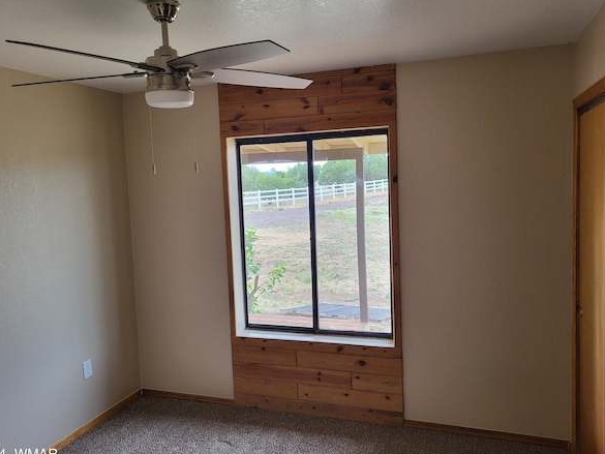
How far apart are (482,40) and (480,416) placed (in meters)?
2.26

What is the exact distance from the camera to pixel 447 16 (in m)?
2.17

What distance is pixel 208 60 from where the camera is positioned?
161 centimetres

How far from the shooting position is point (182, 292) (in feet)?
11.9

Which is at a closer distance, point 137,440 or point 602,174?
point 602,174

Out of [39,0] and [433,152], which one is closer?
[39,0]

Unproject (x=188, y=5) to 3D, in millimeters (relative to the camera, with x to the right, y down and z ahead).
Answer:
(-459, -892, 1912)

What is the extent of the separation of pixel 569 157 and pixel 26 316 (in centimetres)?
333

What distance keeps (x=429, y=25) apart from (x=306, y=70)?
1038mm

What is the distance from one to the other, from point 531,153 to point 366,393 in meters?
1.86

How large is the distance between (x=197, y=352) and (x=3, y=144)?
194 cm

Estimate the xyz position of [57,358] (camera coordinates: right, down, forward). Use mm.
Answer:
(-1588, 851, 3050)

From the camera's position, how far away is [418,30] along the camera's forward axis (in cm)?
237

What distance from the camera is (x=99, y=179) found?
11.2 ft

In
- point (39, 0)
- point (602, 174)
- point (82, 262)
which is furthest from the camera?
point (82, 262)

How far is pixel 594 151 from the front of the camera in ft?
7.74

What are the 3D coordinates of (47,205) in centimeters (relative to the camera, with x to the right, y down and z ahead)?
(-162, -14, 299)

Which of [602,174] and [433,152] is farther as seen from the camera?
[433,152]

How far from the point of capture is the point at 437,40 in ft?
8.41

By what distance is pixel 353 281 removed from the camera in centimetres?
343

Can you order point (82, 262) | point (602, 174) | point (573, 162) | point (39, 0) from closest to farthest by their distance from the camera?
point (39, 0)
point (602, 174)
point (573, 162)
point (82, 262)

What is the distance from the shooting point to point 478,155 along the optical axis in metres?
2.92

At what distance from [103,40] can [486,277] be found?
2.53 metres
